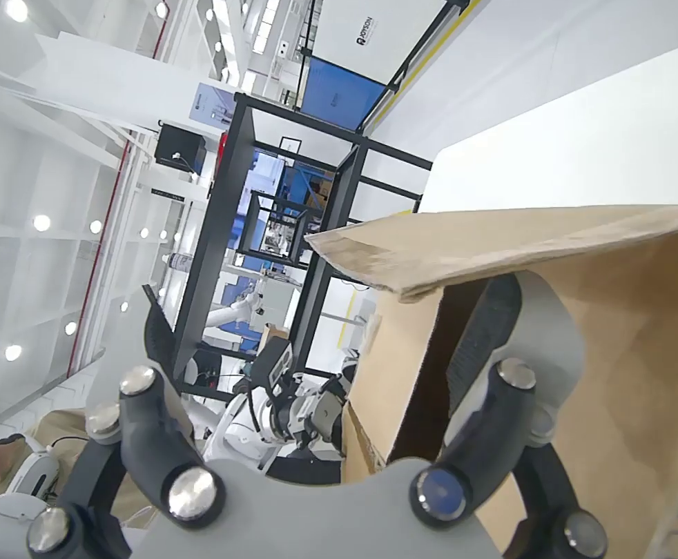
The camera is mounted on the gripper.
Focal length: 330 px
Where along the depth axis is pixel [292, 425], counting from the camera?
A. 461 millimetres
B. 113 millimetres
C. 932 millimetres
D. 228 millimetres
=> A. 461 millimetres
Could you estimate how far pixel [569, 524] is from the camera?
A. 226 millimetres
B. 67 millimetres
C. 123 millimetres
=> B. 67 millimetres
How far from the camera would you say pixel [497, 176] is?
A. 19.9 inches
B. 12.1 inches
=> A. 19.9 inches
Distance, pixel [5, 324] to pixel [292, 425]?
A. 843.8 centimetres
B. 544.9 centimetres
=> B. 544.9 centimetres
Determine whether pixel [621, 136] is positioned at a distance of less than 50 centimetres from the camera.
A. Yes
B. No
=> A. Yes
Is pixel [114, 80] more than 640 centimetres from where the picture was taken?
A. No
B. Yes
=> A. No
